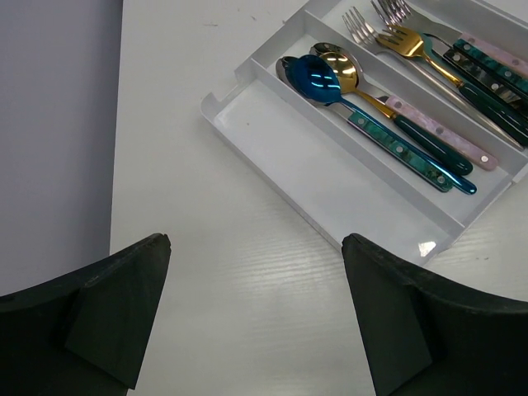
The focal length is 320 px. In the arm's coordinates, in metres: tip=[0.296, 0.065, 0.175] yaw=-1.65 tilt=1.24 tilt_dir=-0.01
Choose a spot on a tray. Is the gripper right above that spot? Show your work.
Tray: at (343, 185)
Where the gripper would land: (293, 277)
Error right in the picture ≈ 0.051 m
Error up in the picture ≈ 0.085 m
Picture right, in the arm's axes = (cos(yaw), sin(yaw)) = (cos(-1.65), sin(-1.65)) = (-0.079, -0.997)
Picture up, in the arm's axes = (-sin(yaw), cos(yaw)) = (0.997, -0.079)
Move = error right × picture right + error up × picture up = 0.051 × (-0.079, -0.997) + 0.085 × (0.997, -0.079) = (0.081, -0.058) m
Target = tip + move = (0.296, 0.065) + (0.081, -0.058) = (0.377, 0.007) m
Distance to move = √(0.081² + (-0.058)²) = 0.100 m
Lined up (within 0.02 m)? 0.100 ≥ 0.02, so no
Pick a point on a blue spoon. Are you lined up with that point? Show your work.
Blue spoon: at (310, 74)
Where the gripper would land: (293, 277)
Error right in the picture ≈ 0.027 m
Error up in the picture ≈ 0.189 m
Picture right, in the arm's axes = (cos(yaw), sin(yaw)) = (cos(-1.65), sin(-1.65)) = (-0.079, -0.997)
Picture up, in the arm's axes = (-sin(yaw), cos(yaw)) = (0.997, -0.079)
Move = error right × picture right + error up × picture up = 0.027 × (-0.079, -0.997) + 0.189 × (0.997, -0.079) = (0.186, -0.042) m
Target = tip + move = (0.296, 0.065) + (0.186, -0.042) = (0.482, 0.023) m
Distance to move = √(0.186² + (-0.042)²) = 0.191 m
Lined up (within 0.02 m)? 0.191 ≥ 0.02, so no
